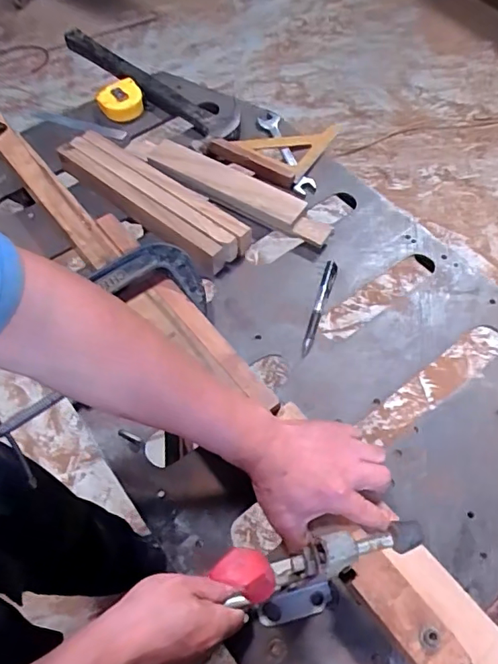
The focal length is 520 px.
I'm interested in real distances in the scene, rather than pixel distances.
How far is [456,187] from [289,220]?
1.414m

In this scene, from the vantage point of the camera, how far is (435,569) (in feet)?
1.529

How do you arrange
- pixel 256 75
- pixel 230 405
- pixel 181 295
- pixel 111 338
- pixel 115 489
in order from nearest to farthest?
pixel 111 338 < pixel 230 405 < pixel 181 295 < pixel 115 489 < pixel 256 75

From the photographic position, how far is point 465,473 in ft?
1.760

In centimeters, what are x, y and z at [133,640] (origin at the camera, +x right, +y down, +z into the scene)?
(-8.5, 22.7, 38.1)

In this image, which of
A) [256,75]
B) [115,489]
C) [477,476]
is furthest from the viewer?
[256,75]

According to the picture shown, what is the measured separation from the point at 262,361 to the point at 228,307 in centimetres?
8.5

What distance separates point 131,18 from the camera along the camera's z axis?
217.6cm

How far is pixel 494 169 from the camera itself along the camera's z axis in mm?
1882

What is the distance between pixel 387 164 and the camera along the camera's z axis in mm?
1895

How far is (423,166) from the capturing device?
6.219ft

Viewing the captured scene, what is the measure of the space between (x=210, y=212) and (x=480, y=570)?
50.2cm

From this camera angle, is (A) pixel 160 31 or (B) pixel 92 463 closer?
(B) pixel 92 463

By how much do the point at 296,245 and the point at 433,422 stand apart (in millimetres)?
284

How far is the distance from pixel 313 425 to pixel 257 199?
33.5 cm

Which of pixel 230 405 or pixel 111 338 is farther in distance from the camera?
pixel 230 405

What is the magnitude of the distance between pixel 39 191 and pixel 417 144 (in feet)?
5.401

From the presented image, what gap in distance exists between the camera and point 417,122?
78.93 inches

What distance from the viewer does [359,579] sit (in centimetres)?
45.3

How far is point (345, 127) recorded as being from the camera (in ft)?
6.504

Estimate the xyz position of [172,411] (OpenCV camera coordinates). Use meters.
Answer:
(-0.061, 0.064, 0.414)

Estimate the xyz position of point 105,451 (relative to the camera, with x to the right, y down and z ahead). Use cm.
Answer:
(-15.3, 12.8, 55.1)

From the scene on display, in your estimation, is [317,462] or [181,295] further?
[181,295]
